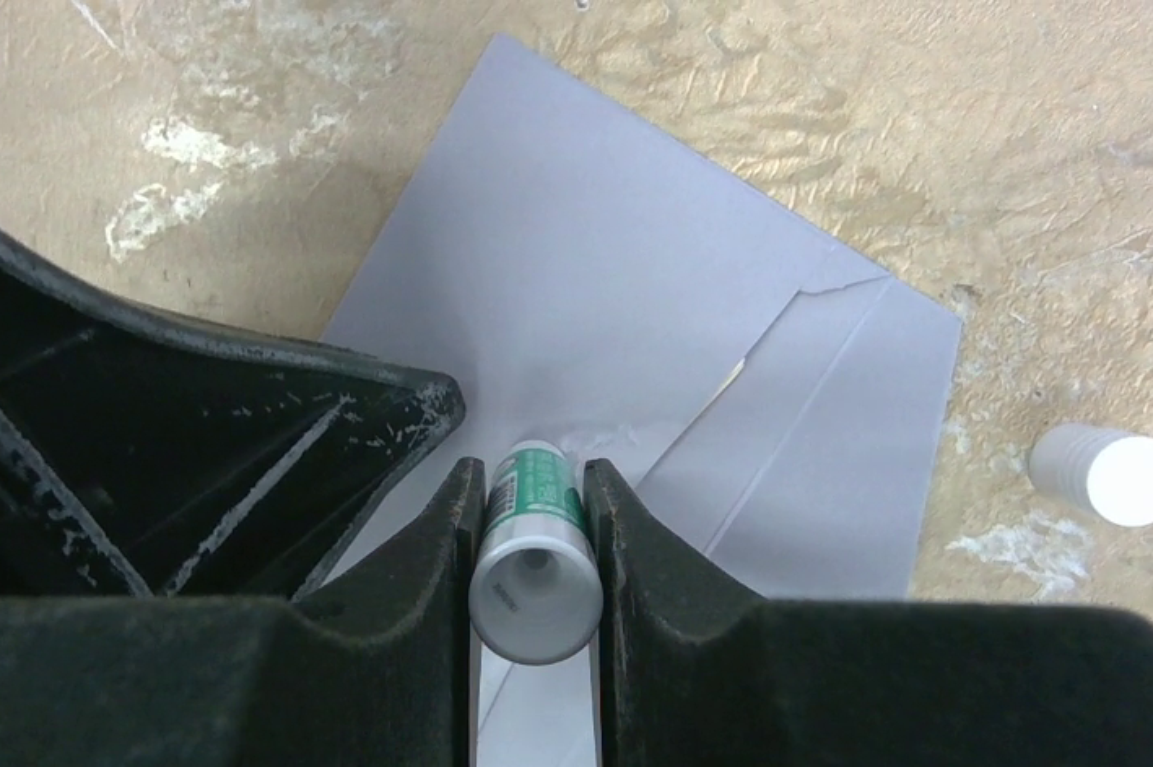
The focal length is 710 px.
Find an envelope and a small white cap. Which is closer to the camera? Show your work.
Envelope: pixel (586, 272), depth: about 17.2 cm
Small white cap: pixel (1108, 470), depth: about 14.8 cm
Comparison: 14.8 < 17.2
Closer to the camera: small white cap
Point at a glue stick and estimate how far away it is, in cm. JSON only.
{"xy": [534, 585], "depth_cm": 10.6}
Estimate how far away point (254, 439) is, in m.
0.128
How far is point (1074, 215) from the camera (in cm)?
16.3
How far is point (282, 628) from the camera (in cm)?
4.0
